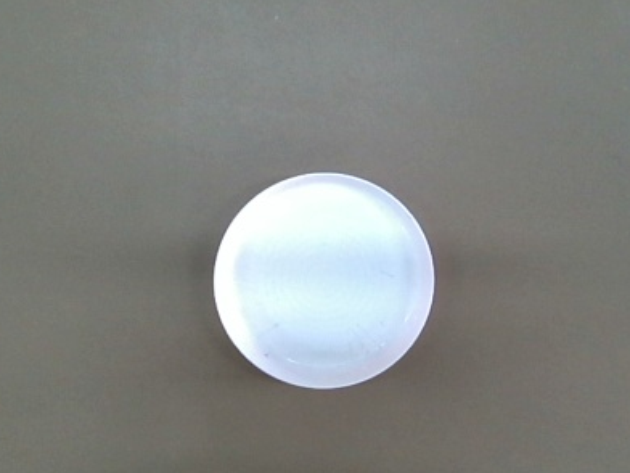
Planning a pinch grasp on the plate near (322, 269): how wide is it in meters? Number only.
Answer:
0.184
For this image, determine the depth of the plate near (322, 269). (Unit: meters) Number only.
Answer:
0.537
